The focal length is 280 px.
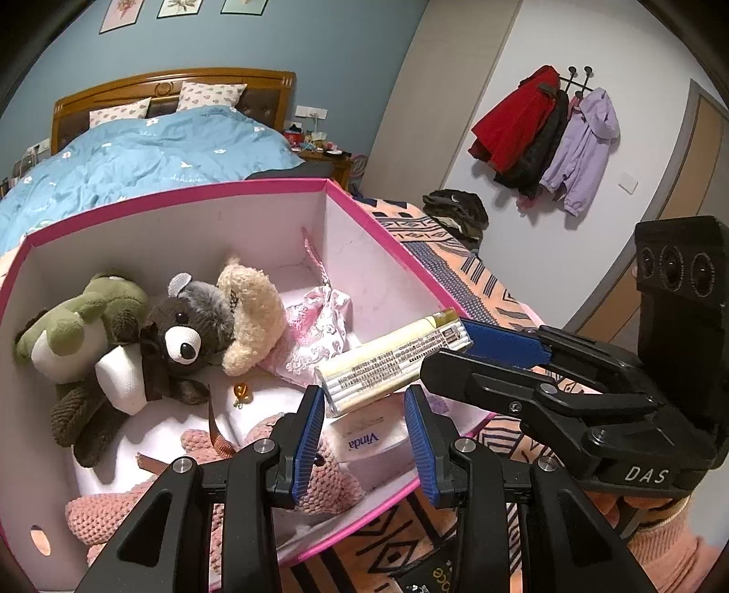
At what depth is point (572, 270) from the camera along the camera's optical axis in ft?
3.574

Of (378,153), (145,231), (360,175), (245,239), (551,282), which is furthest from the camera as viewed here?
(360,175)

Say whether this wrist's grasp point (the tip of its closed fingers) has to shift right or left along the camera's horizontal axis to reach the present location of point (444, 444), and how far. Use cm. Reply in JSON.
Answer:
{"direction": "right", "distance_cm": 2.4}

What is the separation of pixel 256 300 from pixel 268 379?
68 millimetres

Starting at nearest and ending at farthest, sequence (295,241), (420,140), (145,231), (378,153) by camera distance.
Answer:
(145,231) → (295,241) → (420,140) → (378,153)

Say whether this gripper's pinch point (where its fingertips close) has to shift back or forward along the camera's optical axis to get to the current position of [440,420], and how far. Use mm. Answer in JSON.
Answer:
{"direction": "back", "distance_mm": 38}

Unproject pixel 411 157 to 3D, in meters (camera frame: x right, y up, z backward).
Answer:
(0.325, 1.179, -1.749)

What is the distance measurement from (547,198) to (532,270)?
396 mm

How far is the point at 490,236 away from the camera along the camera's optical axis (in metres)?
1.462

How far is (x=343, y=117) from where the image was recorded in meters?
1.745

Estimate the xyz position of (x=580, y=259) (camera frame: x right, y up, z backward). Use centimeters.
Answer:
(103.2, 29.7, -103.8)

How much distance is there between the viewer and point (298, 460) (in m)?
0.073

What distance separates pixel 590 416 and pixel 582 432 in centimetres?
1.1

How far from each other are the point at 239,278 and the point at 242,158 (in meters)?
1.063

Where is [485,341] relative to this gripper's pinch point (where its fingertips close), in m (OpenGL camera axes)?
(0.062, 0.024, -0.006)

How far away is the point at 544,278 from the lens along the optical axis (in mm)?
1233

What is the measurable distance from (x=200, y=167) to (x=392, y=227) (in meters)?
0.763

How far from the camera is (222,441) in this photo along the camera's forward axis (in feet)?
0.383

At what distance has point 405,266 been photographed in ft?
0.625

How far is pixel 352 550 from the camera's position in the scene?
0.137 meters

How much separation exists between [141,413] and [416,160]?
2045 millimetres

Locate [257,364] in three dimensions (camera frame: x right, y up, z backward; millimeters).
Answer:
(-83, -33, -201)

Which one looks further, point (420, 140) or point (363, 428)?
point (420, 140)

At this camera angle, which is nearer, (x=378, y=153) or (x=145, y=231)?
(x=145, y=231)

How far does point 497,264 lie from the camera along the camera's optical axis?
1.463m

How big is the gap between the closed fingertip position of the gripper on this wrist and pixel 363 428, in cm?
1.6

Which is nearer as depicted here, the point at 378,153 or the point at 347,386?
the point at 347,386
